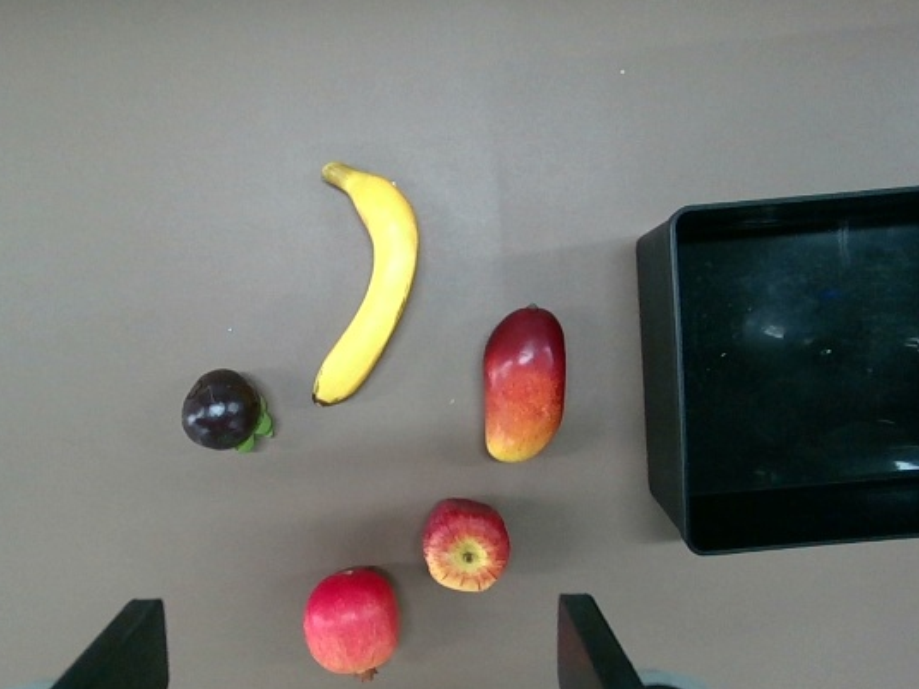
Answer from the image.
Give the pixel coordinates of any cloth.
Cloth not found
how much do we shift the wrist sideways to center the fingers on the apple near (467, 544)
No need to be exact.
Right: 5 cm
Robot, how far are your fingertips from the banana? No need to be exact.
36 cm
